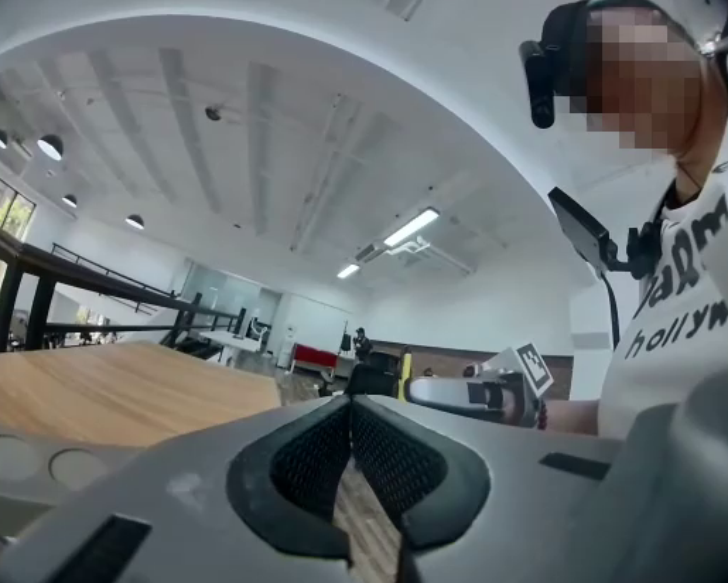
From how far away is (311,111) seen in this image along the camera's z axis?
2.164 m

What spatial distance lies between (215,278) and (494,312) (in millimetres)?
6983

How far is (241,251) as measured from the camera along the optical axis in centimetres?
565.8

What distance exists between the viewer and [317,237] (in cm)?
523.5

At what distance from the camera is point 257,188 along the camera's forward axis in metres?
3.871

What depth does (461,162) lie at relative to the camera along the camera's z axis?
1062mm

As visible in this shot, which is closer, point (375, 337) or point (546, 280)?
point (546, 280)

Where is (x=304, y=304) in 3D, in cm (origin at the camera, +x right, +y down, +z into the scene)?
(-166.3, 38.0, 583.1)

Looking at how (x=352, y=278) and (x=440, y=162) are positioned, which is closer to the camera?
(x=440, y=162)

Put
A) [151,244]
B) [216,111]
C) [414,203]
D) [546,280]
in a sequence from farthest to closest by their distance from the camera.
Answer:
[151,244] > [414,203] > [546,280] > [216,111]

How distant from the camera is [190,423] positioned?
38.8cm

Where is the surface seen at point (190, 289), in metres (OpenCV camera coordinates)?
(-5.258, -0.074, 5.316)

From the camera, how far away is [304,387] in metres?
4.104

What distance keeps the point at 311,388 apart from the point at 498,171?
4.482 meters

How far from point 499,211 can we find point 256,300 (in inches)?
240.26

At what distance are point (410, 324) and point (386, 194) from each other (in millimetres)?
2760

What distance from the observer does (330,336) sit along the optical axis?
19.059 feet

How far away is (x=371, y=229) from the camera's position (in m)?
4.412

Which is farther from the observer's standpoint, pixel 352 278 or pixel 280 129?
pixel 352 278

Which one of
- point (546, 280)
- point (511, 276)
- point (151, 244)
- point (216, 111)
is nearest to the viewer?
point (216, 111)

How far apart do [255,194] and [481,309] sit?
4841mm

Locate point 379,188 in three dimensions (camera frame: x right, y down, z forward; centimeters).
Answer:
(26.3, -164.2, 323.5)

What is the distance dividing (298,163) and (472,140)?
302.9 centimetres
